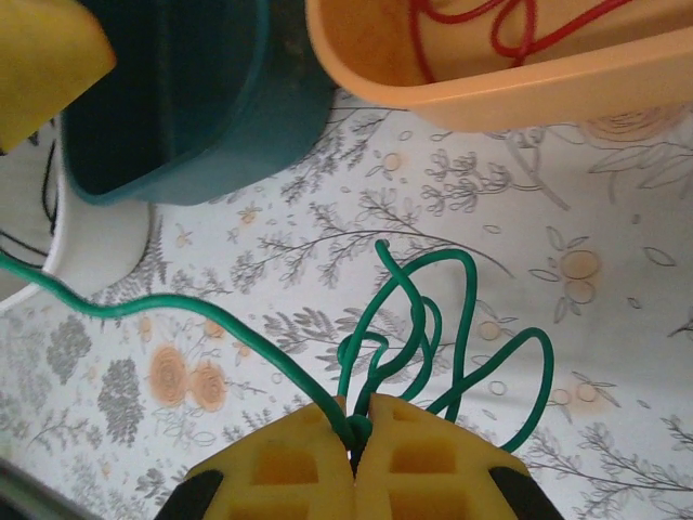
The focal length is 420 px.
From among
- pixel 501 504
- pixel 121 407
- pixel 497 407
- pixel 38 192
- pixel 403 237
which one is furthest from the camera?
pixel 38 192

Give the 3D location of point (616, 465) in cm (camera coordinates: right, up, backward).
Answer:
(9.3, -7.1, -14.5)

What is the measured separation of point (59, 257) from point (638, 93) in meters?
0.286

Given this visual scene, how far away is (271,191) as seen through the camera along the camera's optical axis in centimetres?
24.3

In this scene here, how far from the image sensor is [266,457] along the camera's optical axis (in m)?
0.071

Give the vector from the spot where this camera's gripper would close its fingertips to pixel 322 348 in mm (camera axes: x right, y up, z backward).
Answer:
(-15, -9, -122)

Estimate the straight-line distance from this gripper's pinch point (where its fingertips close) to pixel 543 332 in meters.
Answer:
0.099

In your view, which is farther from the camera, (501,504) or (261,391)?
(261,391)

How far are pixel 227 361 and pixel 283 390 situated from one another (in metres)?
0.045

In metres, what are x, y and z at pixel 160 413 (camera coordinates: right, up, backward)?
(-0.126, -0.102, -0.280)

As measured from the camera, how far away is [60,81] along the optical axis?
131mm

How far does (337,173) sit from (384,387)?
10.8cm

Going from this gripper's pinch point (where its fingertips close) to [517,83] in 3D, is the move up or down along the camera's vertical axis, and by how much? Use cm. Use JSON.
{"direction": "up", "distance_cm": 8.1}

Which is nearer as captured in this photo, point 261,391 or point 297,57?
point 297,57

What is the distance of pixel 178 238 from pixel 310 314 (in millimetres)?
123

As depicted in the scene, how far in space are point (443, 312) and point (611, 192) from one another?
0.078 m

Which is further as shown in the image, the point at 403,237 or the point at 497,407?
the point at 403,237

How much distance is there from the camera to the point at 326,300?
21.6 cm

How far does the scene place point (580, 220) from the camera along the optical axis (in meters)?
0.157

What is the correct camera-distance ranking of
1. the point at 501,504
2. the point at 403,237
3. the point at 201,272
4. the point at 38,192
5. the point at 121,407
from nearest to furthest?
the point at 501,504 < the point at 403,237 < the point at 201,272 < the point at 121,407 < the point at 38,192

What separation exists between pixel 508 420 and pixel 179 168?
0.173 meters

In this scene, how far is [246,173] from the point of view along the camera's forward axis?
218mm

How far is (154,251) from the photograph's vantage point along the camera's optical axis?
11.73 inches

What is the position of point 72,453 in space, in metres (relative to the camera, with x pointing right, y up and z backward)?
(-0.223, -0.156, -0.336)

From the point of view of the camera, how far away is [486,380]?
17.1 cm

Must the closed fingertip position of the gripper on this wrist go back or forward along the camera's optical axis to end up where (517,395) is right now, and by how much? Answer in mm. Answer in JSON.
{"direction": "forward", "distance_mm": 71}

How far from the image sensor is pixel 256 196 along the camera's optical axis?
24.9 centimetres
